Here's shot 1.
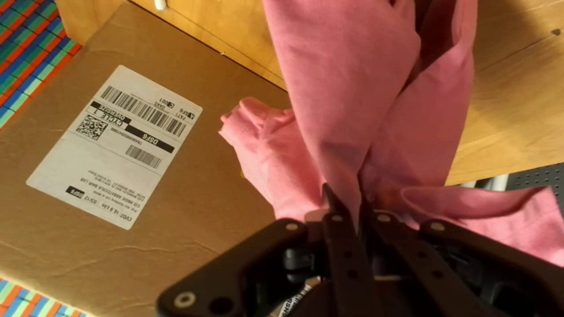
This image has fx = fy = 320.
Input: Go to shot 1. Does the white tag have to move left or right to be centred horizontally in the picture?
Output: Right.
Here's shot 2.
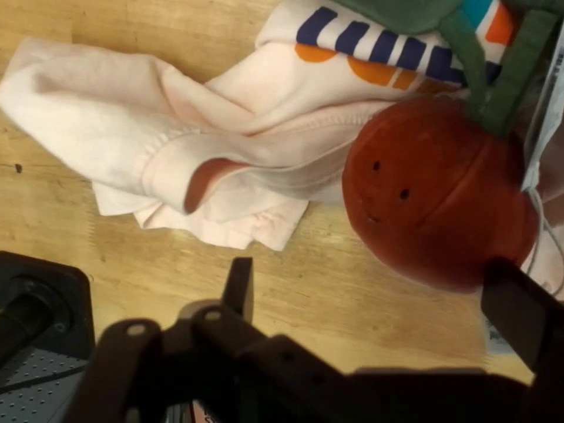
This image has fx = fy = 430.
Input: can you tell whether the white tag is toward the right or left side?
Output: Right.
